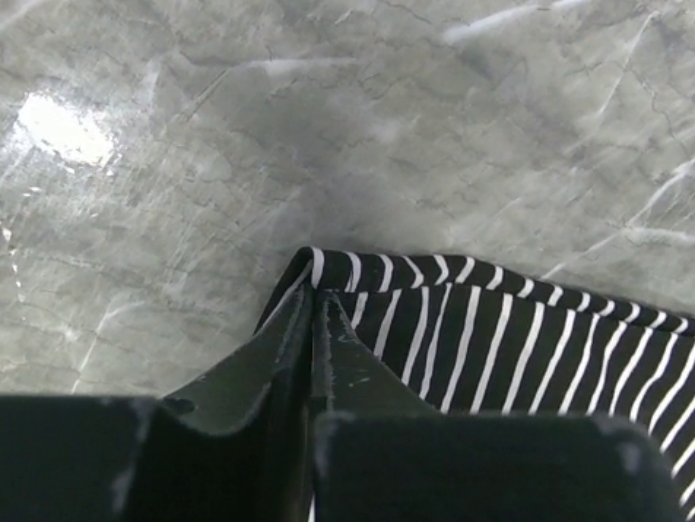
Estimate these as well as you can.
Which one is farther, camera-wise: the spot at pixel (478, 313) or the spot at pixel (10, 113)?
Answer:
spot at pixel (478, 313)
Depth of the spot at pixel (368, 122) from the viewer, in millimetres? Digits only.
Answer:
141
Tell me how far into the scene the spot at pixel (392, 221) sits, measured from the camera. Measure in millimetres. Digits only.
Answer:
155
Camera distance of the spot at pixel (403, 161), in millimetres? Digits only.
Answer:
148
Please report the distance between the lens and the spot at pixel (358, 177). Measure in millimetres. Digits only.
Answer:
147
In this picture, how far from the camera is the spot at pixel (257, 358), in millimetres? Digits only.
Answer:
97
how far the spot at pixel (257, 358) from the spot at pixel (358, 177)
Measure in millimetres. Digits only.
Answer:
65
